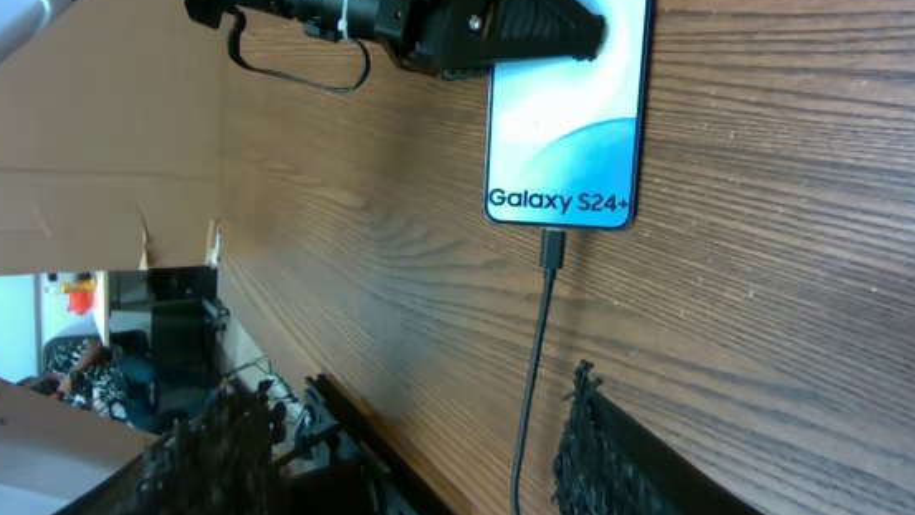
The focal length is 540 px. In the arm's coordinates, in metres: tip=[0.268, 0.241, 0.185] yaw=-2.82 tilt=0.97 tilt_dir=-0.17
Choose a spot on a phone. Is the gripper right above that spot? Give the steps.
Phone: at (565, 101)
Spot straight below the gripper: (807, 299)
Offset right in the picture ≈ -0.109 m
Offset up in the picture ≈ 0.092 m
Picture right, in the arm's axes = (cos(yaw), sin(yaw)) = (cos(-2.82), sin(-2.82)) = (-0.949, -0.316)
Picture up, in the arm's axes = (-sin(yaw), cos(yaw)) = (0.316, -0.949)
Move = offset right × picture right + offset up × picture up = -0.109 × (-0.949, -0.316) + 0.092 × (0.316, -0.949) = (0.133, -0.053) m
Goal = tip + move = (0.268, 0.241) + (0.133, -0.053) = (0.401, 0.188) m
Length of the move = √(0.133² + (-0.053)²) = 0.143 m
Lined up (within 0.02 m)? 0.143 ≥ 0.02, so no
